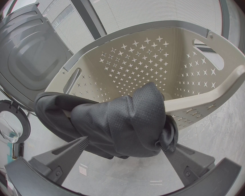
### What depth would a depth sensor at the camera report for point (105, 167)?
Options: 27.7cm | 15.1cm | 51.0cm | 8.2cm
27.7cm

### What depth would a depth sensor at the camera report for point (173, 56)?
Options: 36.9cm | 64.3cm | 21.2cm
21.2cm

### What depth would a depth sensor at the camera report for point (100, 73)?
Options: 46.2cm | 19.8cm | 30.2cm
30.2cm

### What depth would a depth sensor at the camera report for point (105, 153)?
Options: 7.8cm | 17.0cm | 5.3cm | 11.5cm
17.0cm

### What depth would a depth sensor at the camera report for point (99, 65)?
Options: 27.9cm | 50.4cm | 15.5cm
27.9cm

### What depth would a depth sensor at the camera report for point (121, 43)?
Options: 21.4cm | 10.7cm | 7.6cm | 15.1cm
21.4cm

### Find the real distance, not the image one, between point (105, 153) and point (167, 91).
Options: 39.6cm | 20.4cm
39.6cm

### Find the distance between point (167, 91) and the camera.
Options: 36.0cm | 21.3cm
36.0cm

